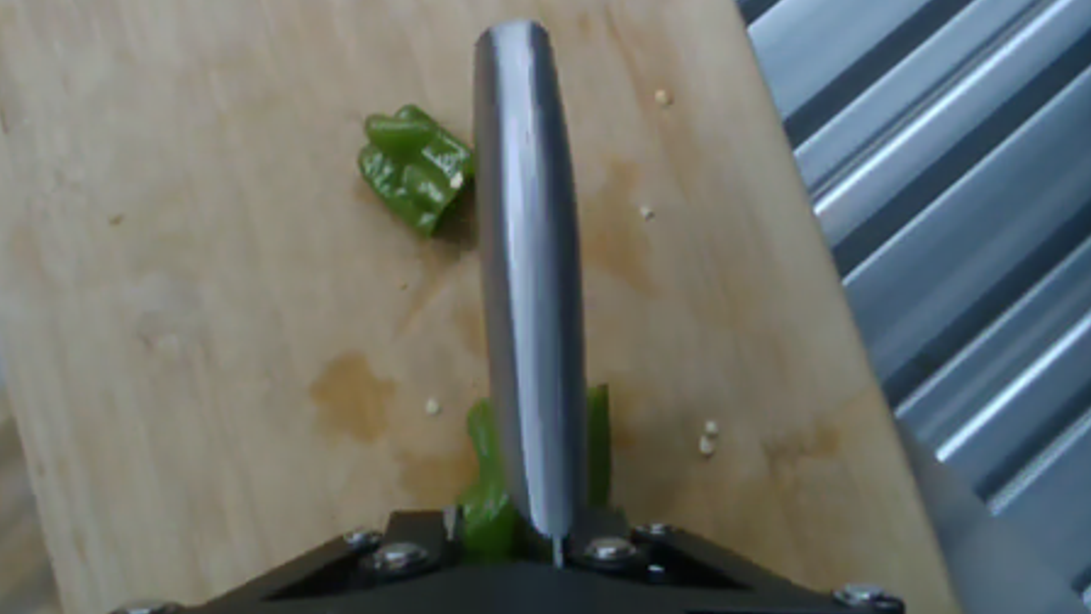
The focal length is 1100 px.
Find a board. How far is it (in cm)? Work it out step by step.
Location: (239, 327)
Opposite edges: (25, 451), (817, 227)
Size in the image = sqrt((817 - 25)^2 + (451 - 227)^2) = 823 px
True size: about 23.4 cm
Distance = focal length * true size / size in the image = 1100 * 23.4 / 823 = 31.3 cm
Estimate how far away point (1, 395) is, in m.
0.33
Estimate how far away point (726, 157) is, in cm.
32.7
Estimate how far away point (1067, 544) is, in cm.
32.9
